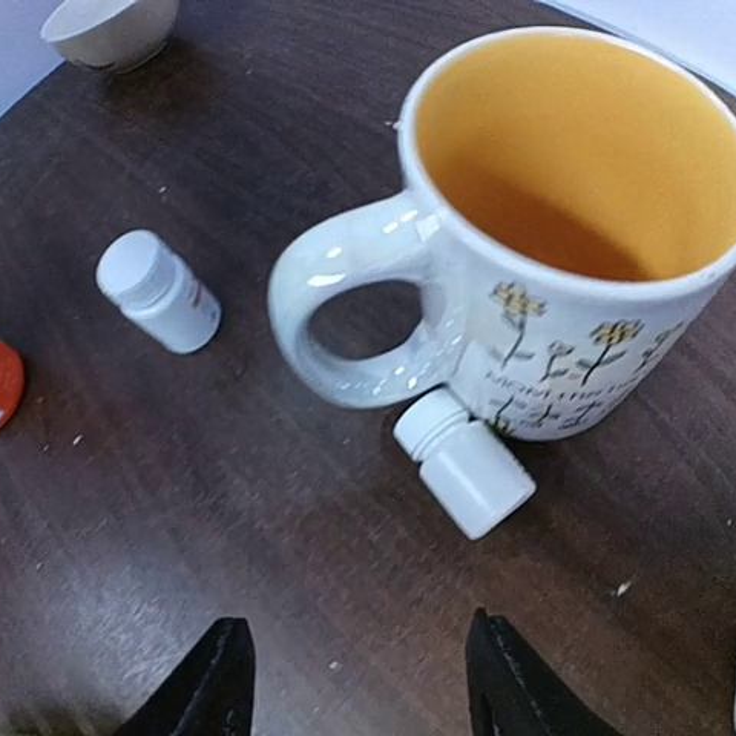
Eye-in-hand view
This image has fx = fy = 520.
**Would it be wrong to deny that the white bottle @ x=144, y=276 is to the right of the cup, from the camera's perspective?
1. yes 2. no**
2

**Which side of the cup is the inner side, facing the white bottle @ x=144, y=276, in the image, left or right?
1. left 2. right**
1

